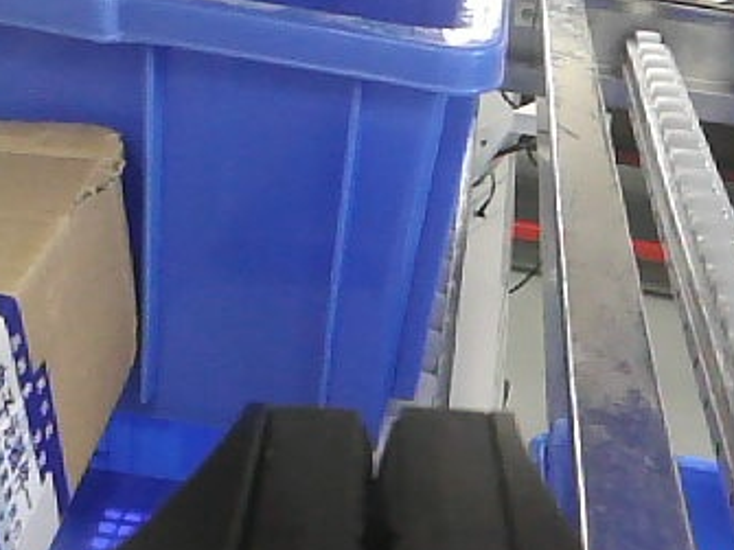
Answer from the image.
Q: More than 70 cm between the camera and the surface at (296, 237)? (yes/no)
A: No
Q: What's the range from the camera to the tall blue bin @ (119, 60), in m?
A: The depth is 0.334 m.
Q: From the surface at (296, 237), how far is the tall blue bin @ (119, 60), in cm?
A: Roughly 8.1 cm in a straight line.
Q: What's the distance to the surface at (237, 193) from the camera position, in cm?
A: It's roughly 35.3 cm from the lens.
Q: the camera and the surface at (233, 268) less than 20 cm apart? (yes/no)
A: No
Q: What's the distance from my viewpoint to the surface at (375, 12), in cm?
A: Approximately 74.5 cm.
